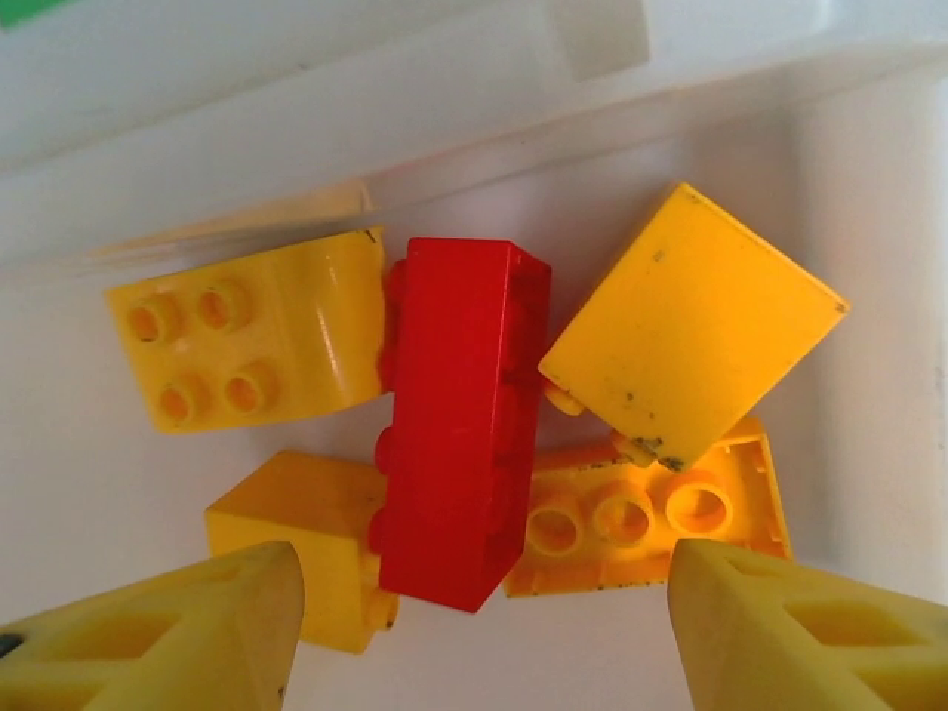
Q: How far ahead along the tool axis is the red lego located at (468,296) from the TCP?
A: The red lego located at (468,296) is 2.2 centimetres ahead.
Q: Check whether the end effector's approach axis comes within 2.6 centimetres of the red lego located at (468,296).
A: No
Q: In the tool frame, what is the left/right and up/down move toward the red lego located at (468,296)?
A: To line the gripper up with the red lego located at (468,296) in its own frame, it should move 0.3 centimetres to the left and 3.9 centimetres up.
